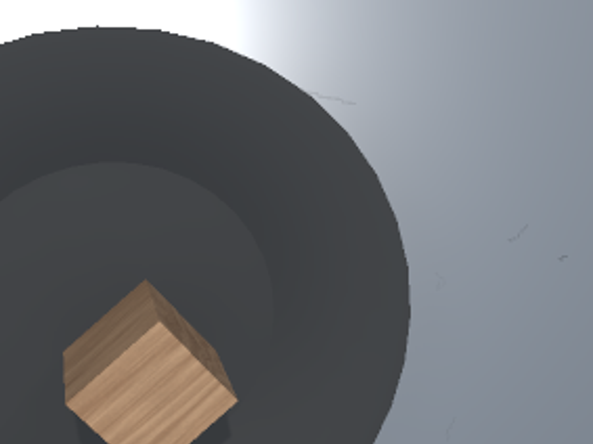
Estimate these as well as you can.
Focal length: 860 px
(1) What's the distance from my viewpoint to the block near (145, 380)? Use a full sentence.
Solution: The block near (145, 380) has a depth from the camera of 19.7 centimeters.
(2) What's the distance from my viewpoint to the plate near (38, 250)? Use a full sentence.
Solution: The plate near (38, 250) has a depth from the camera of 21.1 centimeters.
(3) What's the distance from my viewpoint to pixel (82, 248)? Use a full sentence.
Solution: Pixel (82, 248) has a depth from the camera of 21.4 centimeters.
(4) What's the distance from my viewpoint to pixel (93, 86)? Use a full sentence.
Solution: Pixel (93, 86) has a depth from the camera of 19.5 centimeters.
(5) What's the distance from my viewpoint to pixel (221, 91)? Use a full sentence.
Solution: Pixel (221, 91) has a depth from the camera of 20.2 centimeters.
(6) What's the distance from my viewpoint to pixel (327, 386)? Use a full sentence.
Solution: Pixel (327, 386) has a depth from the camera of 23.5 centimeters.
